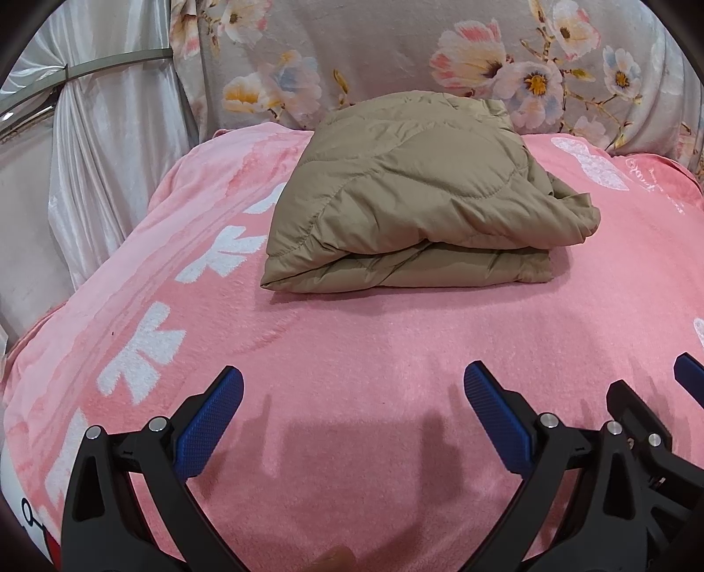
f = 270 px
Of the point at <244, 259> and the point at <447, 258>, which lies nearer to the camera?
=> point at <447, 258>
Distance of the grey floral fabric at <396, 57> from the lens (millimeters)? Number only.
=> 435
What's the spatial distance between the point at <394, 373> and the point at <453, 325> (millimeters)? Number only.
=> 51
Would you say the pink blanket at <352, 343> sits under 80 mm away from the camera?
=> No
Depth reading at the tan quilted jacket at <409, 194> (millimeters)? Number only.
=> 154
